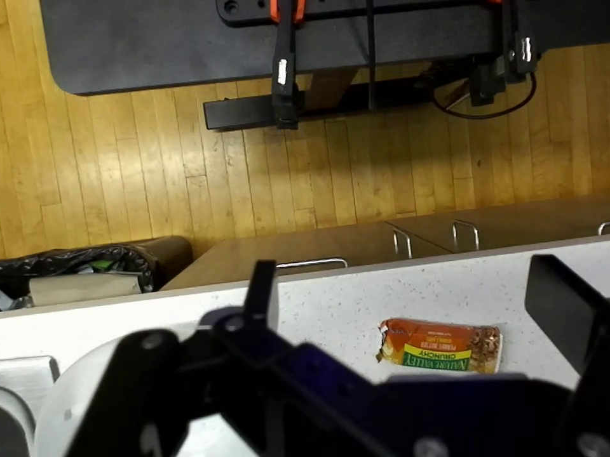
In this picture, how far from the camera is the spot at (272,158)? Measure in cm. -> approx. 130.4 cm
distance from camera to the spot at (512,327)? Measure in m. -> approx. 0.478 m
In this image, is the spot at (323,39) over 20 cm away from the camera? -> yep
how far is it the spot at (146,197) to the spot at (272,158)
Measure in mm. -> approx. 363 mm
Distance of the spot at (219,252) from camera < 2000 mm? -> yep
